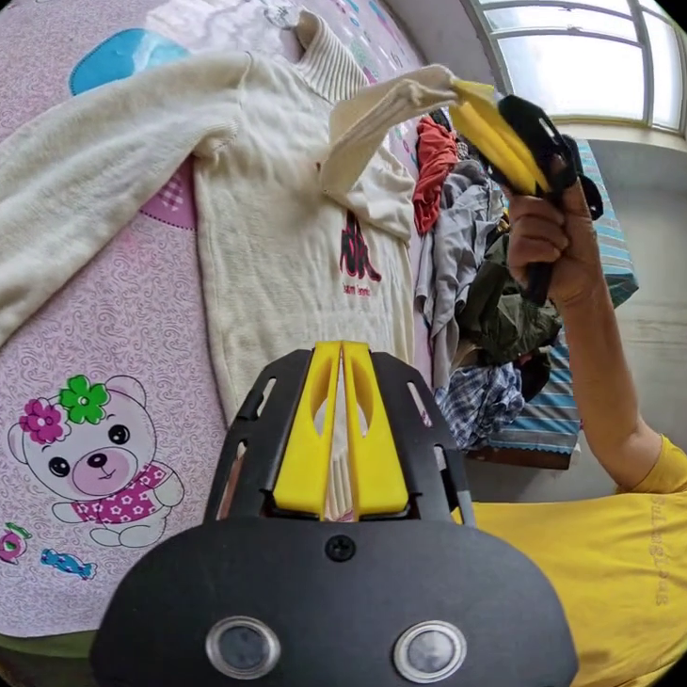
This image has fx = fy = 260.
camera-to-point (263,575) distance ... 1.6 in.
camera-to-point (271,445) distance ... 2.9 in.
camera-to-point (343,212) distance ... 14.9 in.
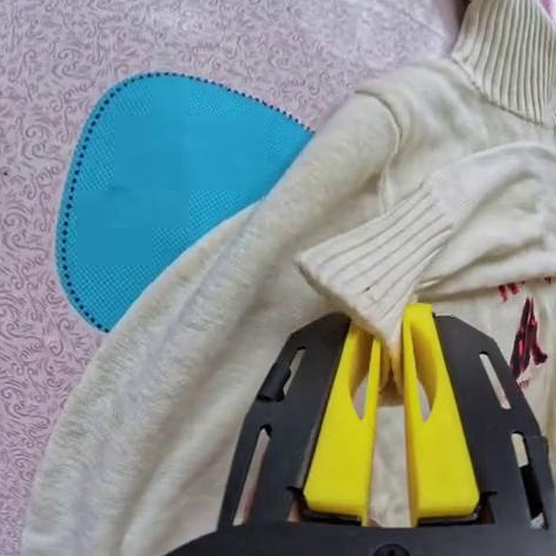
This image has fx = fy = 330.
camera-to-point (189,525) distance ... 7.7 in.
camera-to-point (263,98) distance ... 7.7 in.
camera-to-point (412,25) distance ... 9.0 in.
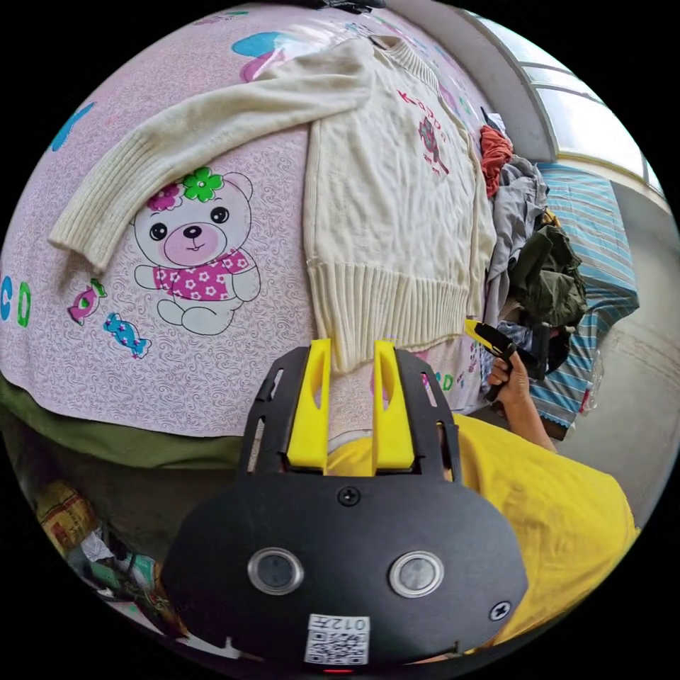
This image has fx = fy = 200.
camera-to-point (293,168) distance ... 6.6 in.
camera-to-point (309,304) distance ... 8.7 in.
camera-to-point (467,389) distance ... 27.5 in.
